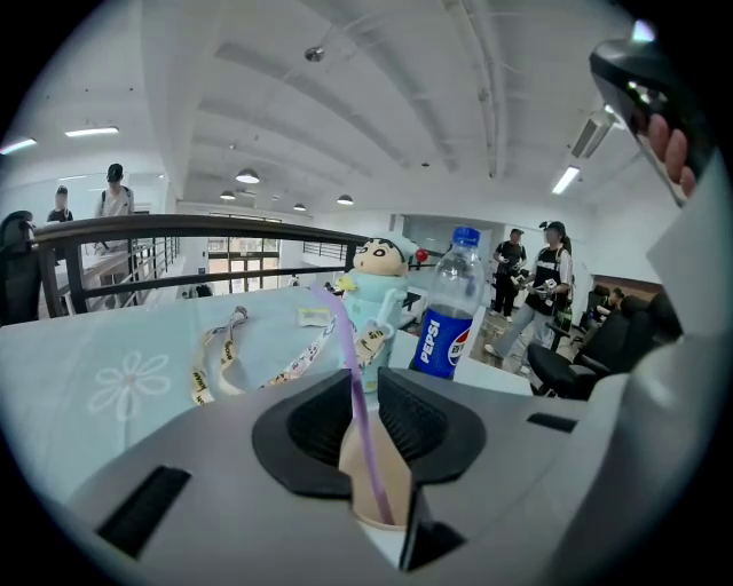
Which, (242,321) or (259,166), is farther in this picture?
(259,166)

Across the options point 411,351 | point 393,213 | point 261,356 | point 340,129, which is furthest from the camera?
point 393,213

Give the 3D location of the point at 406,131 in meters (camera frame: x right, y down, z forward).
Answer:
(0.963, -3.729, 3.177)

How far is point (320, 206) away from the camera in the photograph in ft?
24.478

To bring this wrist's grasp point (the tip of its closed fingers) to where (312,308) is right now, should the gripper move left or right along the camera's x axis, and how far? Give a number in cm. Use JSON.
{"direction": "left", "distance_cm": 17.8}

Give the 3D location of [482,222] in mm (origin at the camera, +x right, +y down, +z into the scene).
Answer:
(3572, -2005, 4469)

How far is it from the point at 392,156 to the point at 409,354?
5.644 m

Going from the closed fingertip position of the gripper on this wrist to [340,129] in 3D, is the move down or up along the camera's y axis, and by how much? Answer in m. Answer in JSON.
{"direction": "up", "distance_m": 3.964}

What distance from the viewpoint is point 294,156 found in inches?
173.52

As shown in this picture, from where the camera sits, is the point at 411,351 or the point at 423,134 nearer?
the point at 411,351

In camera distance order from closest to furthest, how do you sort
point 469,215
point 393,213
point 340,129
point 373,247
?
1. point 373,247
2. point 340,129
3. point 469,215
4. point 393,213

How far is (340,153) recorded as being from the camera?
14.842 feet

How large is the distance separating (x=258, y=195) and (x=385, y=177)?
4.828 m

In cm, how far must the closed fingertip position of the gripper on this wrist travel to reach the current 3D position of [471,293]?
12.9

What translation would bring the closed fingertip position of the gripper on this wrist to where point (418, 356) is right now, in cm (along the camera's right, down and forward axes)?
(5.7, 3.0, 8.8)

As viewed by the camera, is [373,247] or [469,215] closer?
[373,247]

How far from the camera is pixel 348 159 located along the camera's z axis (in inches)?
190.39

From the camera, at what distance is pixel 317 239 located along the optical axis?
94.2cm

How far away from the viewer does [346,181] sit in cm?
649.5

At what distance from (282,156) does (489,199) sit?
6373mm

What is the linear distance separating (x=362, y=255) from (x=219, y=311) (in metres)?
0.470

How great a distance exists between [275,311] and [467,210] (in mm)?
5657

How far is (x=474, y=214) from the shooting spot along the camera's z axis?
170.07 inches

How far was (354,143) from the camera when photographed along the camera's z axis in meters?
3.943

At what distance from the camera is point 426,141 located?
11.218 ft

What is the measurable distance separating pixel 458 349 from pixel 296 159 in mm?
6606

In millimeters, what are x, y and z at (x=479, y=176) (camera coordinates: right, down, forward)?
(3319, -3256, 3961)
